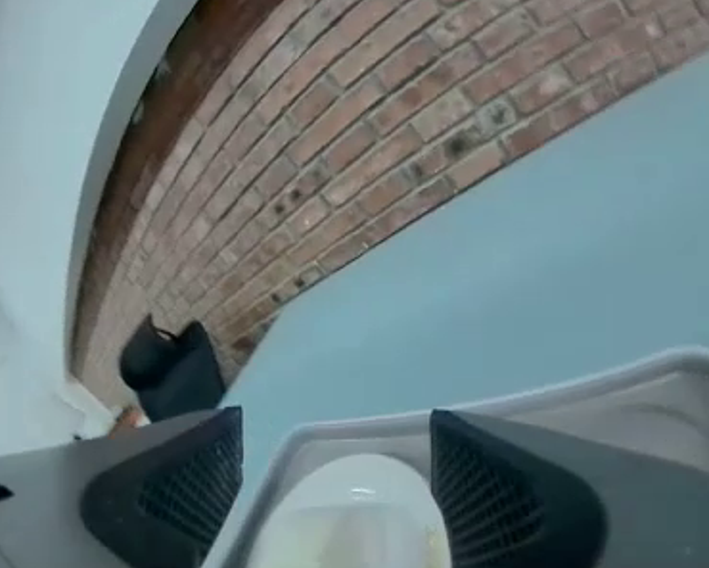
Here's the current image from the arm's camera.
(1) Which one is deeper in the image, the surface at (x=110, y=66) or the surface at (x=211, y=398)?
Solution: The surface at (x=211, y=398).
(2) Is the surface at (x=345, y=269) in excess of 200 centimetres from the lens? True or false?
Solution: False.
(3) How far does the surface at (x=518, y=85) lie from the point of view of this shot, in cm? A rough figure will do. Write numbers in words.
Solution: Forty-four centimetres.
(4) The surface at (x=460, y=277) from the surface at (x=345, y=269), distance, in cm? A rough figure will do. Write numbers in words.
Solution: Forty centimetres.
